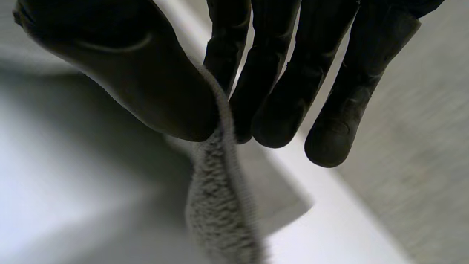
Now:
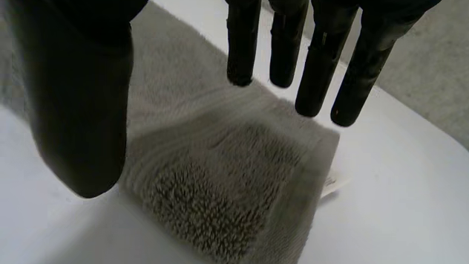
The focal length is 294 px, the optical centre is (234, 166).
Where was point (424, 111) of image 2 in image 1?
[410, 251]
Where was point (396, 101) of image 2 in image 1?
[387, 236]
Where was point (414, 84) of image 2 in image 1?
[406, 225]
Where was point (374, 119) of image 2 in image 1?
[362, 257]
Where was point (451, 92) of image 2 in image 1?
[438, 243]
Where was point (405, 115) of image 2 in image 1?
[392, 254]
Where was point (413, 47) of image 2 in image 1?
[411, 194]
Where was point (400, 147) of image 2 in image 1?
out of view
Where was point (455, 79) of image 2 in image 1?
[443, 234]
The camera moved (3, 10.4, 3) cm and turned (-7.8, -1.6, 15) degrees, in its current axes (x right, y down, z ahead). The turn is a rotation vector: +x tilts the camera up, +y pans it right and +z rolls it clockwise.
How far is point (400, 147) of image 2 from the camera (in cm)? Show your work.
In image 1: out of view, so can't triangulate
Depth: about 45.8 cm
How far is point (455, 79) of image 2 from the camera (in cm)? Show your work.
In image 1: (443, 234)
Lens distortion: small
Corrected for the turn = (443, 234) rotated by (7.8, 1.6, -15) degrees = (459, 137)
Shift in y = 137 - 79 = 58 px
Pixels from centre = 137 - 166 = -29 px
Depth = (focal length * move down - pixels from centre * move ahead) / shift = (294 * 10.4 - (-29) * 3) / 58 = (3057.6 - (-87)) / 58 = 3144.6 / 58 = 54.2 cm
